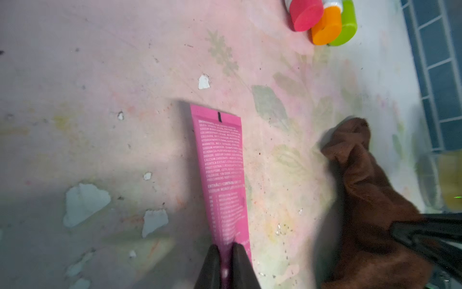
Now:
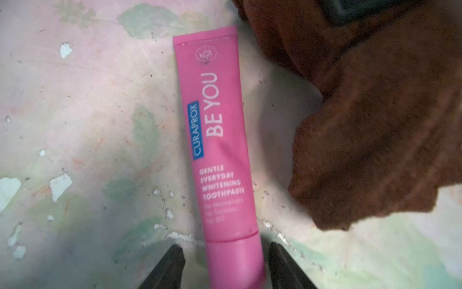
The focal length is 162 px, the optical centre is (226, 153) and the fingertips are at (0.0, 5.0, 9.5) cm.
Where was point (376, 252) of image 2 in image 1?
out of view
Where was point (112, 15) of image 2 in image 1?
[249, 80]
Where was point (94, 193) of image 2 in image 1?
[185, 242]
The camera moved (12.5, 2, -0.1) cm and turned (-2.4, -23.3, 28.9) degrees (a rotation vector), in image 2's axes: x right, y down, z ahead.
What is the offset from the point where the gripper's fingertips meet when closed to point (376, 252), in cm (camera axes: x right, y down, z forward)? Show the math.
In image 1: out of view, so can't triangulate
Estimated depth ≈ 9.7 cm
Right of the camera ≈ 9.1 cm
Down from the camera ≈ 5.5 cm
Offset = (right, down, depth) - fingertips = (9.1, 5.5, 9.7) - (0.0, 5.0, 9.5) = (9.1, 0.5, 0.2) cm
Is that point where the fingertips would close? no
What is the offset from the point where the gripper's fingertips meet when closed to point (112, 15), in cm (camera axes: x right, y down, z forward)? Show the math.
In image 1: (249, 80)
Lens distortion: small
Without the rotation = (249, 80) rotated by (2.4, 23.3, -28.9) degrees = (274, 44)
Parallax in x = 274 - 112 = 162 px
Pixels from centre = 274 - 226 = 48 px
Depth = (focal length · move right - pixels from centre · move ahead) / parallax = (162 · 12.5 - 48 · (-0.1)) / 162 = (2025 - (-4.8)) / 162 = 2029.8 / 162 = 12.5 cm
Right of the camera ≈ -8.8 cm
Down from the camera ≈ -10.0 cm
Offset = (right, down, depth) - fingertips = (-8.8, -10.0, 12.5) - (0.0, 5.0, 9.5) = (-8.8, -15.0, 3.0) cm
Is that point where the fingertips would close? no
